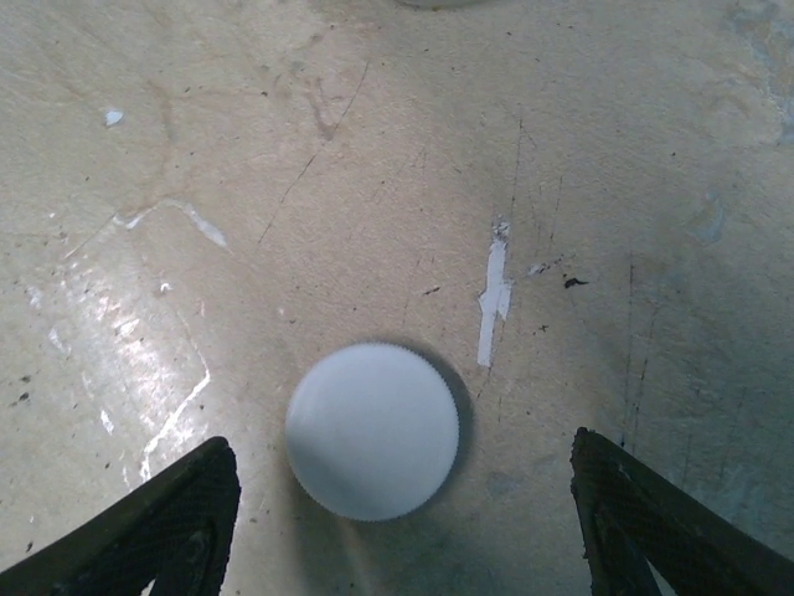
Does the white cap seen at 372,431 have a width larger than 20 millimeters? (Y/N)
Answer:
Y
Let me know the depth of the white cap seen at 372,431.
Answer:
11.7 centimeters
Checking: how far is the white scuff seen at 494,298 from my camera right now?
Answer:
12.4 centimeters
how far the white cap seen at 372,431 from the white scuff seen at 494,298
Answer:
4.5 centimeters
